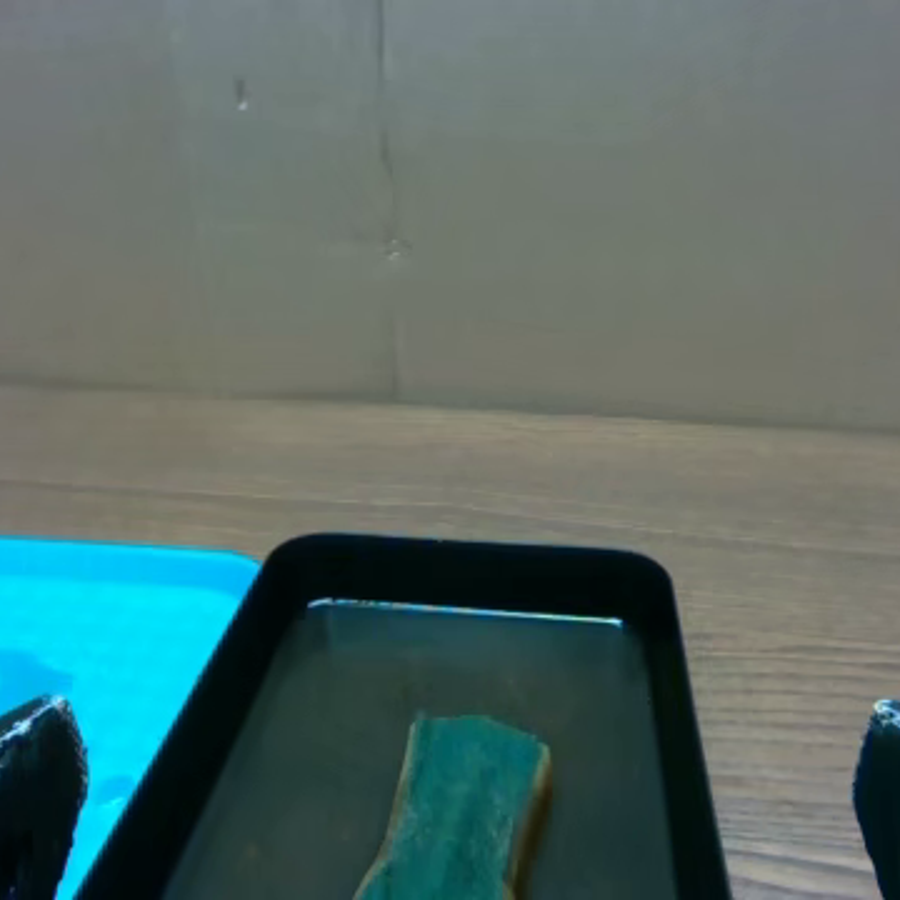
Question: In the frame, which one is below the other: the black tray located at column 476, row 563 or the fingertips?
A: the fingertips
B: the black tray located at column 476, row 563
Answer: A

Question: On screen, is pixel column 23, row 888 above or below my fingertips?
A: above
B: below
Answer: B

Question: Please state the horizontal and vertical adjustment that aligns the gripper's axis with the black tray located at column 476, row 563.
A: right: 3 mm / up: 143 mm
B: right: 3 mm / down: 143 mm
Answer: B

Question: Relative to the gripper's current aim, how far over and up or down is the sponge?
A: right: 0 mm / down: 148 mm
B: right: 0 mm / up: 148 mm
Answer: A

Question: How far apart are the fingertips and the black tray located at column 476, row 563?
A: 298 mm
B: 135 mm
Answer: A

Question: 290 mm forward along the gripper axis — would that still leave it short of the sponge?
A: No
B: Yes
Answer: A

